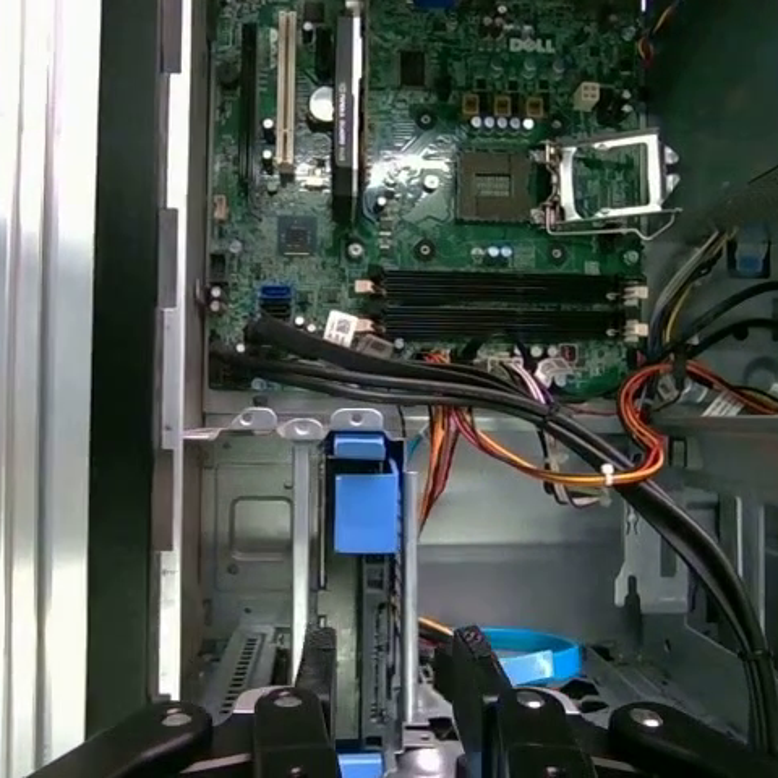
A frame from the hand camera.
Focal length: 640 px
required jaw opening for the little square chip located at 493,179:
41 mm
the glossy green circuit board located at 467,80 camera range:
363 mm
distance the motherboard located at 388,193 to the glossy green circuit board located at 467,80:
81 mm
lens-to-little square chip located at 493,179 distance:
360 mm
